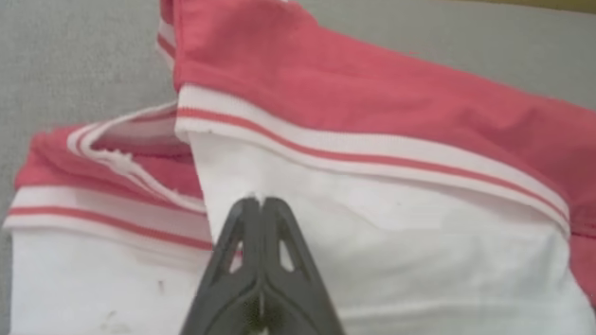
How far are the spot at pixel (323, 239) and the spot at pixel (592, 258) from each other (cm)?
12.3 cm
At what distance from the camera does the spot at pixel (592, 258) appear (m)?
0.188 m
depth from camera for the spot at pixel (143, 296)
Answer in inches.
5.5 in
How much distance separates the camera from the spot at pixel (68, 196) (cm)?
15.1 cm
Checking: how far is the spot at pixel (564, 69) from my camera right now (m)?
0.349 m
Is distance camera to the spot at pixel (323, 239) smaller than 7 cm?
No
